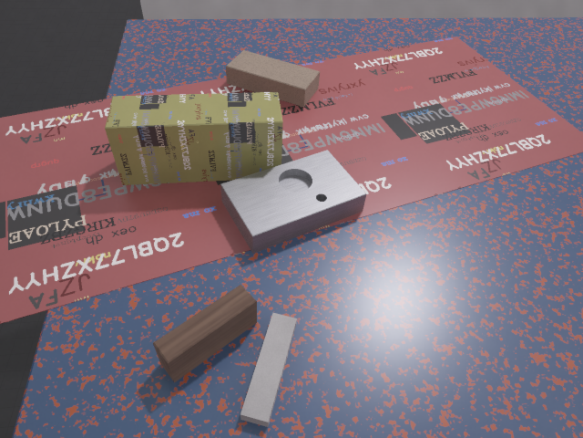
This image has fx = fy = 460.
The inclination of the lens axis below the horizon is 48°.
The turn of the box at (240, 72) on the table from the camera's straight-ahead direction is 68°.
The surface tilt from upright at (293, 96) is 0°.
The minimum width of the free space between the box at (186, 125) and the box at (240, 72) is 7 centimetres.
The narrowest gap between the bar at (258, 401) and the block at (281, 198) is 6 centimetres.
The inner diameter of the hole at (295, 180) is 3 centimetres.
